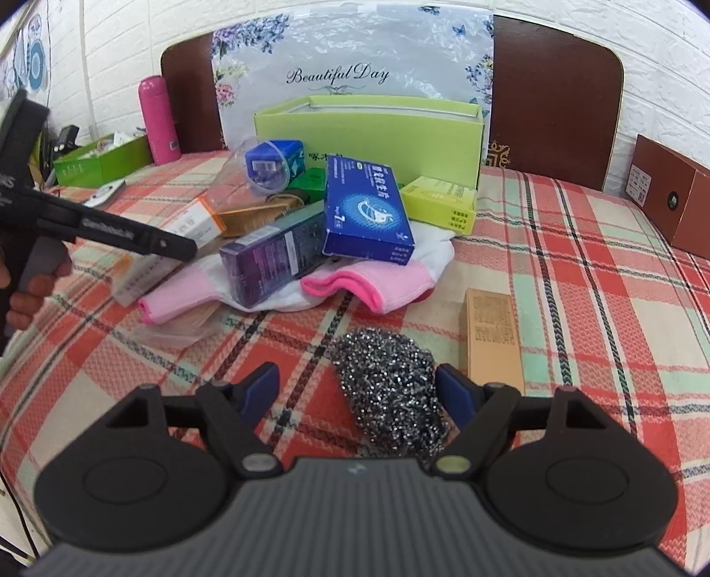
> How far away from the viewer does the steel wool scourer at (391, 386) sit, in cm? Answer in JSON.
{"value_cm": 12.5}
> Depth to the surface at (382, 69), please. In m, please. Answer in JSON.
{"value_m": 0.423}
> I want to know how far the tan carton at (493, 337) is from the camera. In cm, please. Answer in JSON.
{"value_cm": 17.5}
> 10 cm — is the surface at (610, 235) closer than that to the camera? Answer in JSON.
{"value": false}
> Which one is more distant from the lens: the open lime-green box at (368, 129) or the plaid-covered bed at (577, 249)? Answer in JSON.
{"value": "open lime-green box"}
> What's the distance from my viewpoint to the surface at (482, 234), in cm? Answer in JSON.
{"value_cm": 30.3}
